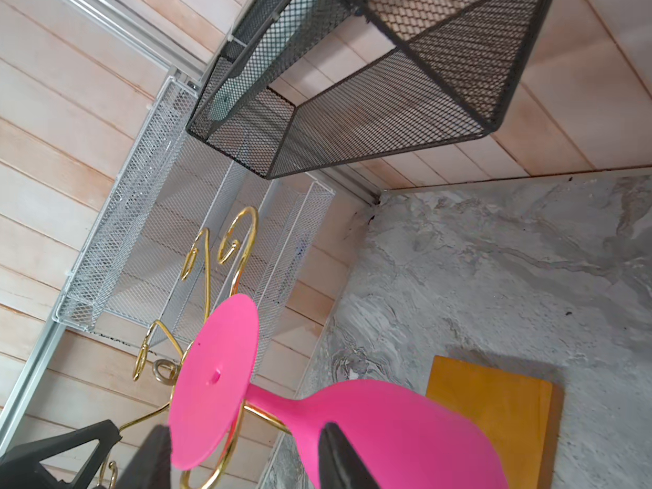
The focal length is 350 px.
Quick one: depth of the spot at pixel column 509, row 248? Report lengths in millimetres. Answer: That's 483 mm.
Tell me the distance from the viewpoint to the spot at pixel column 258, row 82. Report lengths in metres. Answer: Its depth is about 0.299 m.
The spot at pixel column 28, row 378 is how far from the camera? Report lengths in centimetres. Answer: Roughly 44.9 cm from the viewpoint.
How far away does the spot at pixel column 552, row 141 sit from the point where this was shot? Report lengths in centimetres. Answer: 45.9 cm or so.
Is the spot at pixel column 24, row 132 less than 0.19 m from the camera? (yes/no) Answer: no
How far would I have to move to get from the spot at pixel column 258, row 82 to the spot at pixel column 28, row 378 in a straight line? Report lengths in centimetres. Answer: Just about 53.1 cm.
